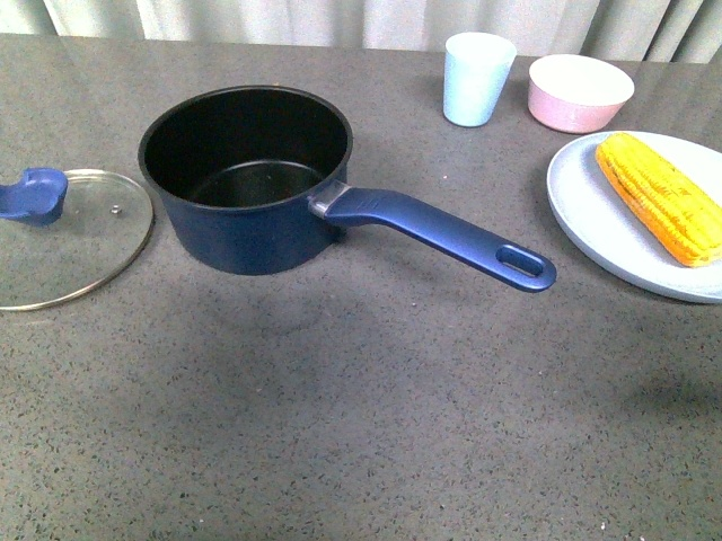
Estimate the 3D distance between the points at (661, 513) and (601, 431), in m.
0.055
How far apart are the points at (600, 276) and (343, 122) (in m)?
0.267
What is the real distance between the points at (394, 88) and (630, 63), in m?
0.393
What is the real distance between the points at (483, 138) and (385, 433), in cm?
37.6
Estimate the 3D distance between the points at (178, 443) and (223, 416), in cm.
3.2
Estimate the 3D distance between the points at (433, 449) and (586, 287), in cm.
20.3
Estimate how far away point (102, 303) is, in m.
0.365
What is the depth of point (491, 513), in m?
0.270
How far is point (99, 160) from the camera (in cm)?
48.7
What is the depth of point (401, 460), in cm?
28.9
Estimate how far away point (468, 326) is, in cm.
35.7
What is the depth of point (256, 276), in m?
0.377
